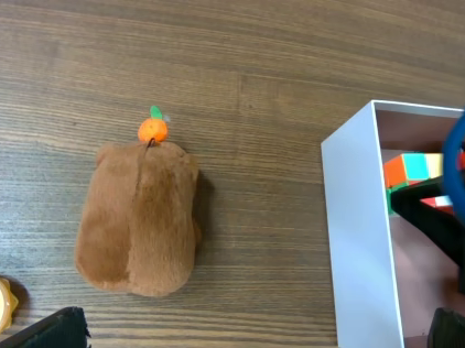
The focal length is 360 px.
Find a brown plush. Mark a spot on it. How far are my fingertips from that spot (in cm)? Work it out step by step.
Where the fingertips would meet: at (256, 325), depth ≈ 9.5 cm
Brown plush: at (138, 232), depth ≈ 20.7 cm
Forward = object depth - fingertip depth = 20.7 - 9.5 = 11.2 cm
Right of the fingertips ≈ -6.9 cm
Down from the fingertips ≈ -1.4 cm
Total distance = sqrt(forward^2 + right^2 + down^2) = sqrt(11.2^2 + (-6.9)^2 + (-1.4)^2) = 13.2 cm
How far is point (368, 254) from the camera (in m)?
0.26
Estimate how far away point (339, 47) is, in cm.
38.8
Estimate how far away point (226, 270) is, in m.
0.30
